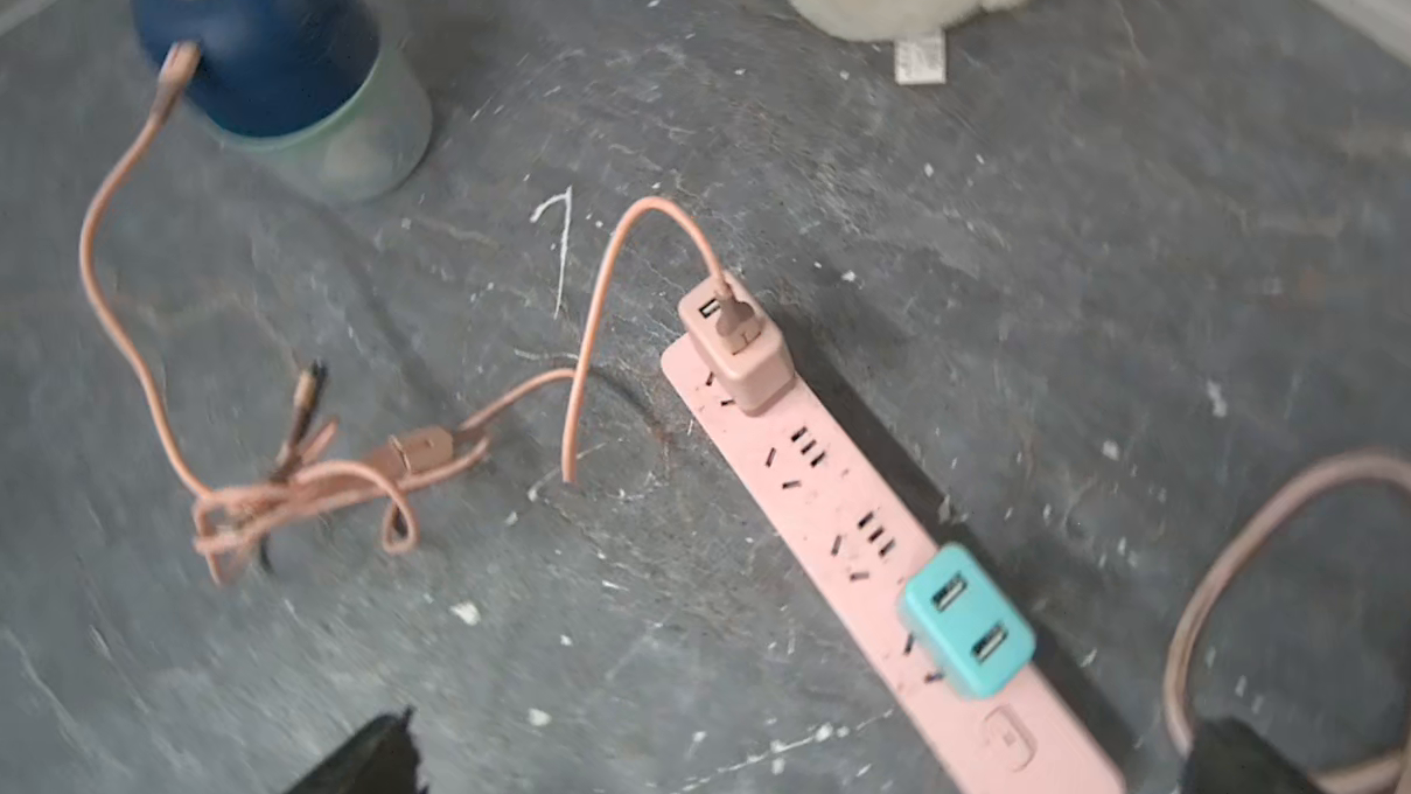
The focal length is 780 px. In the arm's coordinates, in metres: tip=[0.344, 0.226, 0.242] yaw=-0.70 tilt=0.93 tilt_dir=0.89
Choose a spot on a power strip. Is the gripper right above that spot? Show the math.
Power strip: at (1018, 752)
Going straight down, the gripper lands at: (836, 738)
Error right in the picture ≈ 0.063 m
Error up in the picture ≈ -0.003 m
Picture right, in the arm's axes = (cos(yaw), sin(yaw)) = (cos(-0.70), sin(-0.70)) = (0.765, -0.644)
Picture up, in the arm's axes = (-sin(yaw), cos(yaw)) = (0.644, 0.765)
Move = error right × picture right + error up × picture up = 0.063 × (0.765, -0.644) + (-0.003) × (0.644, 0.765) = (0.046, -0.043) m
Target = tip + move = (0.344, 0.226) + (0.046, -0.043) = (0.390, 0.183) m
Distance to move = √(0.046² + (-0.043)²) = 0.063 m
Lined up (within 0.02 m)? 0.063 ≥ 0.02, so no
